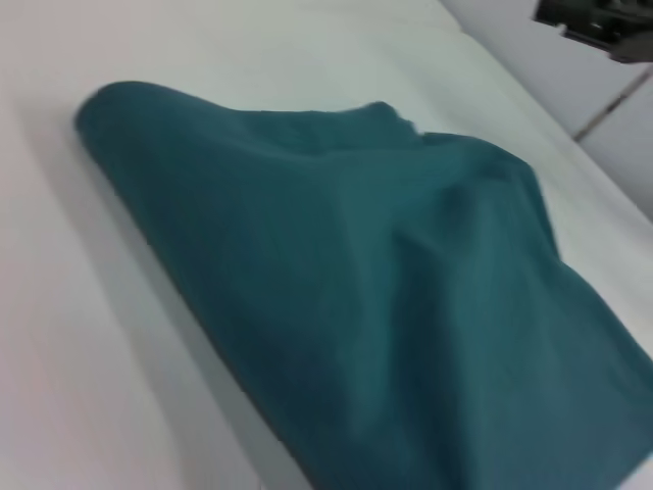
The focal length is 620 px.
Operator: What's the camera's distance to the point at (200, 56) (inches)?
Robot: The depth is 14.2 inches.
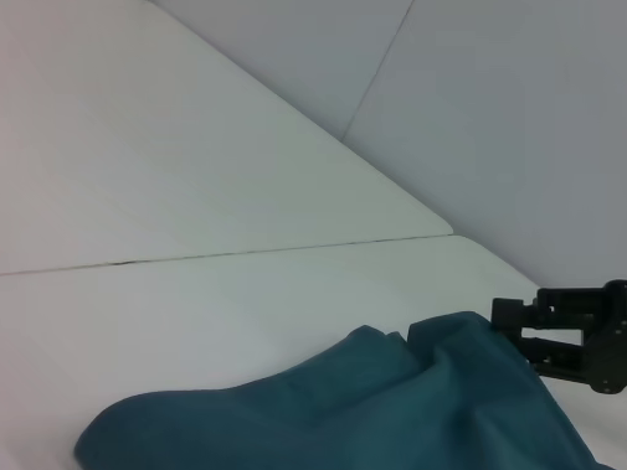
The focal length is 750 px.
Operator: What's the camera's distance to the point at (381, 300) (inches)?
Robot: The depth is 22.2 inches.
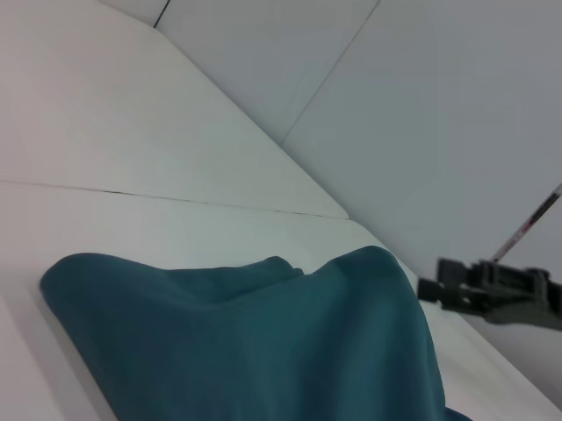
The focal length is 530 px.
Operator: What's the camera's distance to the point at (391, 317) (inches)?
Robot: The depth is 15.9 inches.
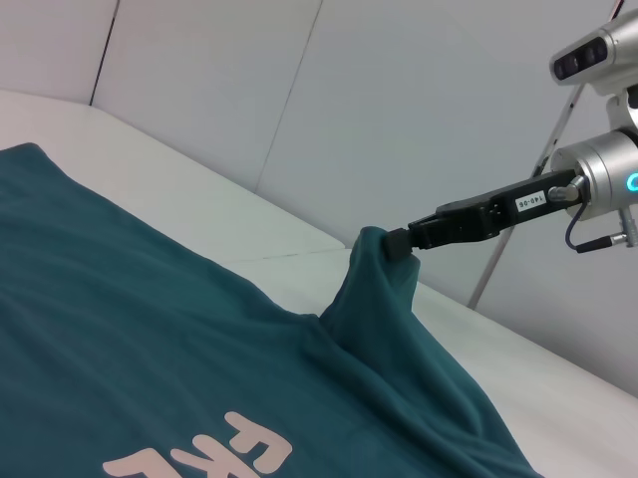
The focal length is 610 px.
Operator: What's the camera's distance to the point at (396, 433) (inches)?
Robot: The depth is 16.5 inches.
